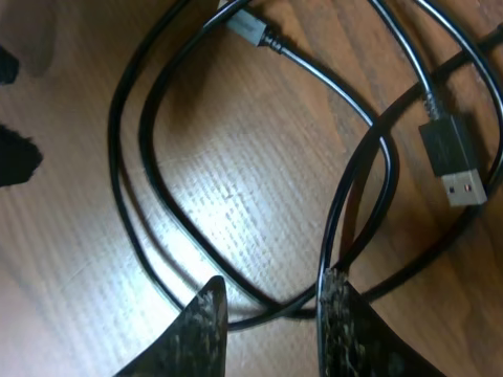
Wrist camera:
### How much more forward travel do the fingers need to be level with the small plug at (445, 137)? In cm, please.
roughly 4.7 cm

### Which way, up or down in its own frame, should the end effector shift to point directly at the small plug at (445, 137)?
up

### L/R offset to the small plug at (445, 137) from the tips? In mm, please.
64 mm to the right

